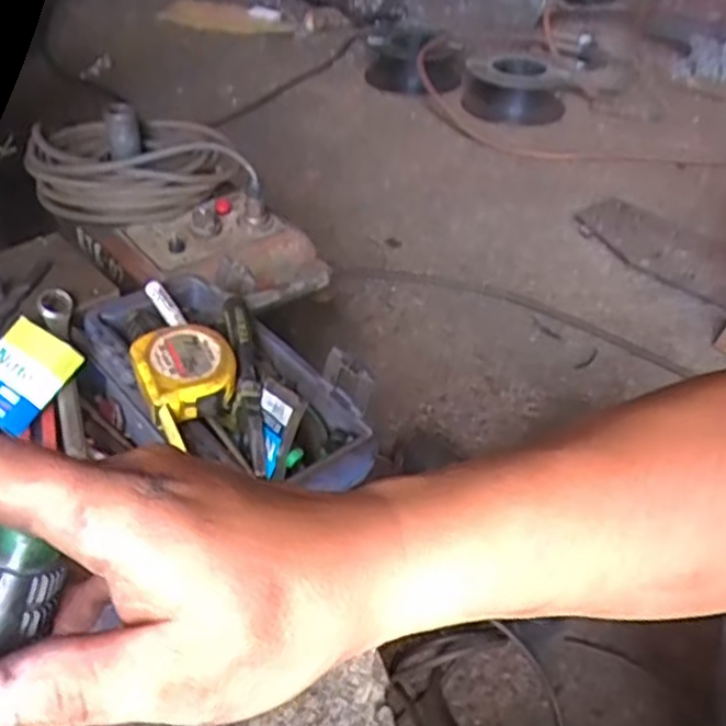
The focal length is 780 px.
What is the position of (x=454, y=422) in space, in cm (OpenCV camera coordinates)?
(12.7, 8.3, 107.6)

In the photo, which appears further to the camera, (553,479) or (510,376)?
(510,376)

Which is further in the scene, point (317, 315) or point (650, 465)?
point (317, 315)

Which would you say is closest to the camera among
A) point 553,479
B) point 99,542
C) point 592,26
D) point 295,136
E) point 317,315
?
point 99,542

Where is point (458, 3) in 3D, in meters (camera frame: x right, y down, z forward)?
(0.313, -1.173, 2.538)

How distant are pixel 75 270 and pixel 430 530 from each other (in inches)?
21.26

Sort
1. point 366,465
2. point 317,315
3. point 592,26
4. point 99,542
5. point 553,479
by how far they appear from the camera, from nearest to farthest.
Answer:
point 99,542, point 553,479, point 366,465, point 317,315, point 592,26

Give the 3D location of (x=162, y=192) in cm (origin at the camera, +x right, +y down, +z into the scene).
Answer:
(-21.9, -18.6, 85.0)

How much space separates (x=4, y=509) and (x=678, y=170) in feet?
5.431

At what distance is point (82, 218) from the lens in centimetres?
87.4

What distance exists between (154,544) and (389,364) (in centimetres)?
95.2

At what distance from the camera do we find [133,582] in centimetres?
21.4

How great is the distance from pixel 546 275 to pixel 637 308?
17.2 cm

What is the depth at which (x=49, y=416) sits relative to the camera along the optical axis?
1.936 feet

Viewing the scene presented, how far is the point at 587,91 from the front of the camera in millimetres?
1959

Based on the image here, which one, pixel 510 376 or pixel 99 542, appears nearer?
pixel 99 542

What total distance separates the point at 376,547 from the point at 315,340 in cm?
92.4

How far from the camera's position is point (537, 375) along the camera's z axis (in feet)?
3.875

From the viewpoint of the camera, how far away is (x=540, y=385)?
3.829 feet

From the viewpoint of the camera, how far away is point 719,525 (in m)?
0.279

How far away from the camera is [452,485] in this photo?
0.271 meters

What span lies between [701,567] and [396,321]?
971 mm

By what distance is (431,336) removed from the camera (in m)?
1.228
